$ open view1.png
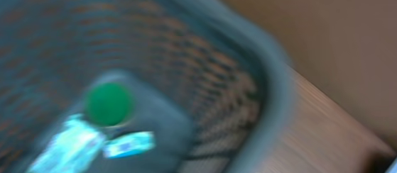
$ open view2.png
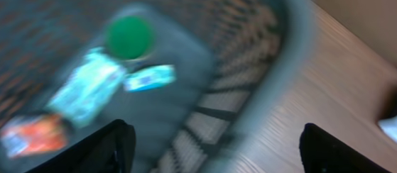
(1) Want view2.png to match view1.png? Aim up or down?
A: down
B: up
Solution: B
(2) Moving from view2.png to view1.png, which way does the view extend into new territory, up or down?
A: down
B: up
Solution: B
